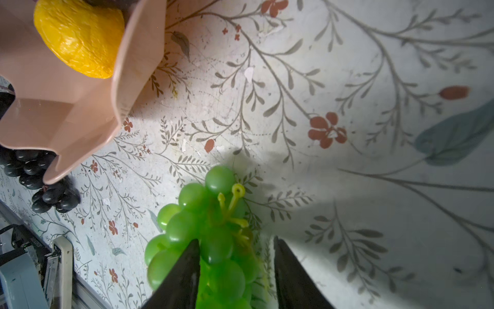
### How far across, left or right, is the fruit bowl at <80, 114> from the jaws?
left 14.0 centimeters

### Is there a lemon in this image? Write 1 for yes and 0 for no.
1

